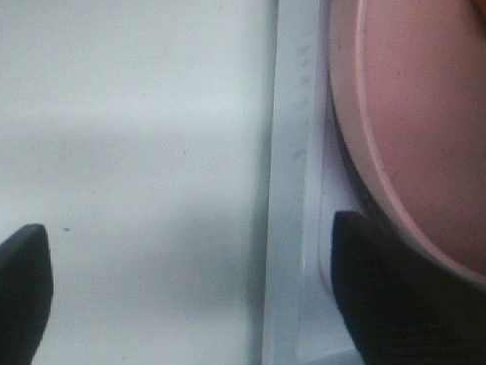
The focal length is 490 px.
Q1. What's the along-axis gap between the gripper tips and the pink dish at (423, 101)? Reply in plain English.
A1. The approach-axis offset between the TCP and the pink dish at (423, 101) is 8.9 cm.

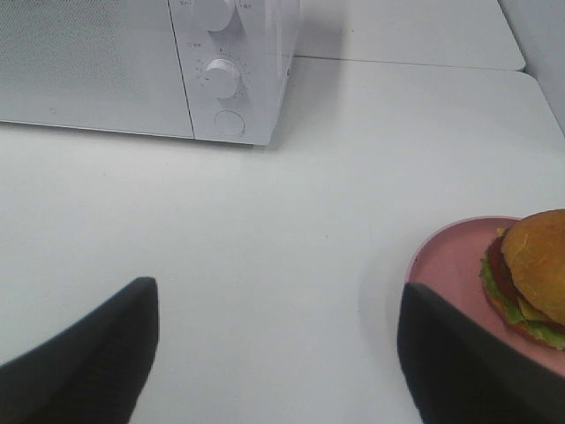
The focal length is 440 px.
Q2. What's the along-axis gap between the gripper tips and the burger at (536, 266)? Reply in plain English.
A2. The approach-axis offset between the TCP and the burger at (536, 266) is 16.4 cm.

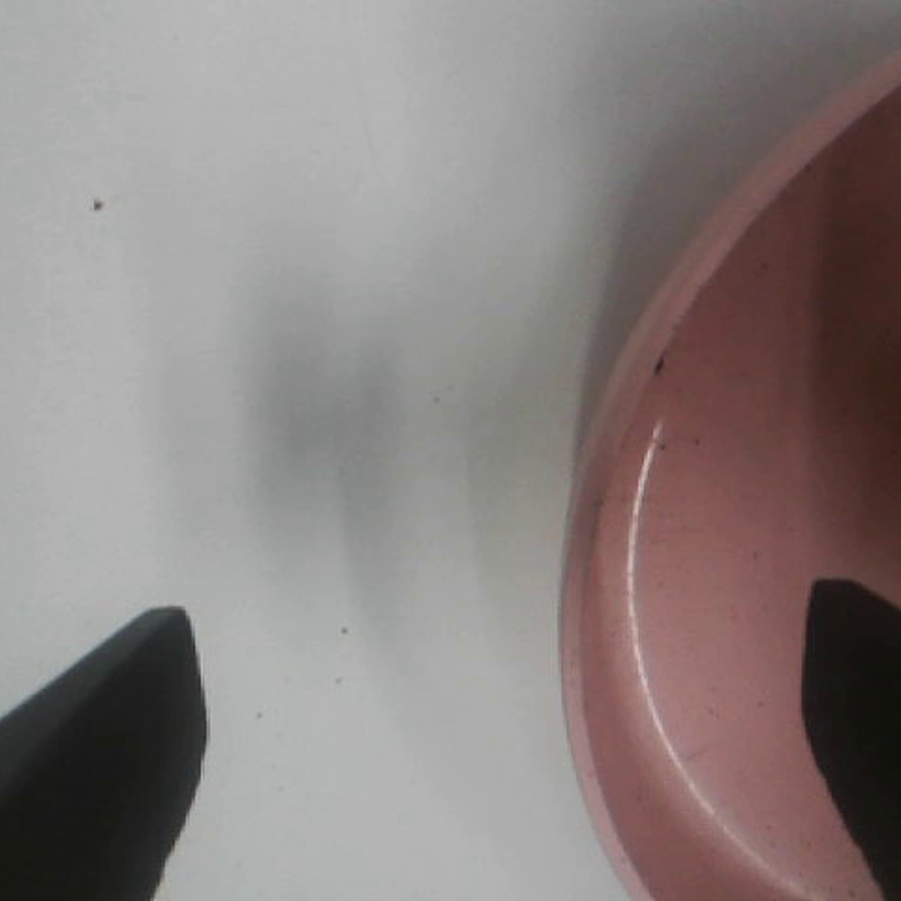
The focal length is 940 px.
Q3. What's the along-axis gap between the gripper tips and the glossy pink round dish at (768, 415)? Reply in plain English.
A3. The approach-axis offset between the TCP and the glossy pink round dish at (768, 415) is 5.3 cm.

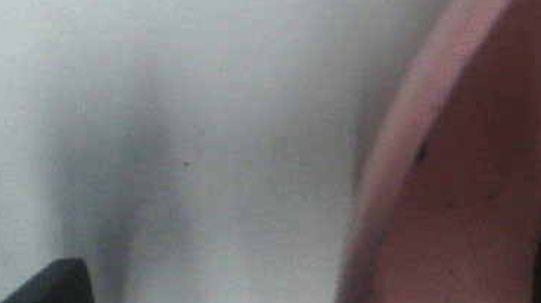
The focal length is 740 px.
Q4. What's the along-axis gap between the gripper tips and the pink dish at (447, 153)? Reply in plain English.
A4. The approach-axis offset between the TCP and the pink dish at (447, 153) is 0.5 cm.

